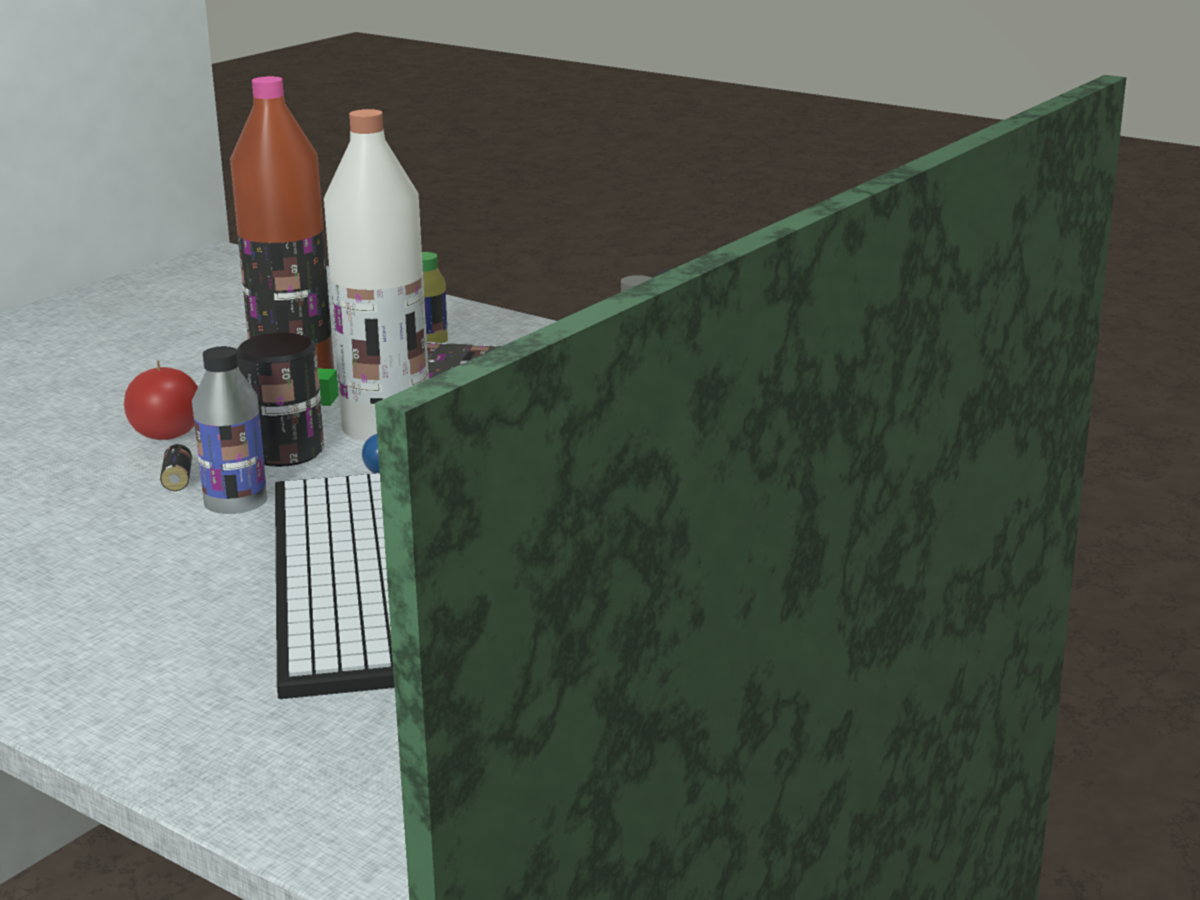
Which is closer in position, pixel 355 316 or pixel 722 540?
pixel 722 540

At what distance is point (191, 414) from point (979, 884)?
894 mm

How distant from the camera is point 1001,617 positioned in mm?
1596

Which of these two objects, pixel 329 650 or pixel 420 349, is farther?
pixel 420 349

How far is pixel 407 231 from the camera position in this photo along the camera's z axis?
5.354 feet

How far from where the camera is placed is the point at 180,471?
5.228ft

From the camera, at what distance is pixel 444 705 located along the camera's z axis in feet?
3.062

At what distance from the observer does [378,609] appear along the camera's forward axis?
135.7 cm

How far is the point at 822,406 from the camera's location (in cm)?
121.0

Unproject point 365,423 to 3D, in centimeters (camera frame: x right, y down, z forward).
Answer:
(-22.6, -2.6, 169.4)

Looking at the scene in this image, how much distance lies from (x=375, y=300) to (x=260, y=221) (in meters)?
0.207

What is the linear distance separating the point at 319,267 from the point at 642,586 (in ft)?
2.805

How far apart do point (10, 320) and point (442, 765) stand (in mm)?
1290

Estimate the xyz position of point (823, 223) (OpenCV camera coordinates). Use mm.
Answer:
(146, -148, 1150)

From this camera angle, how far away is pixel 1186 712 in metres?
2.608

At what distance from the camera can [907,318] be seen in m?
1.288

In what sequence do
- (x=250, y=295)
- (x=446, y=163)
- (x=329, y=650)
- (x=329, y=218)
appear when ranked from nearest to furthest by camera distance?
(x=329, y=650)
(x=329, y=218)
(x=250, y=295)
(x=446, y=163)
